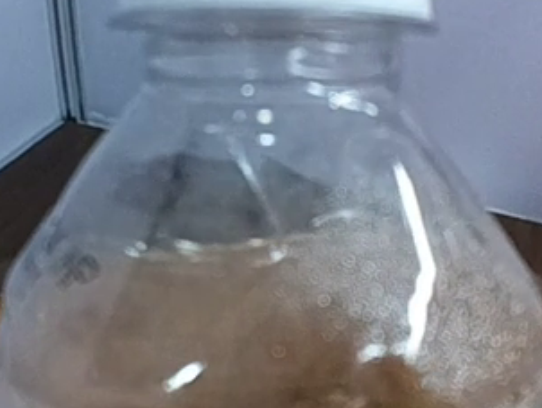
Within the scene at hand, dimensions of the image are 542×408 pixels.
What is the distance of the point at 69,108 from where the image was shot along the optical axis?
2.822ft

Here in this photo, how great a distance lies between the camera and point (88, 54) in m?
0.822

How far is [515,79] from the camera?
644 mm

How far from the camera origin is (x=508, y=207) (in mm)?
726

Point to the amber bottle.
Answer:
(266, 351)

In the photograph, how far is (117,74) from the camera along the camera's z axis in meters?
0.824
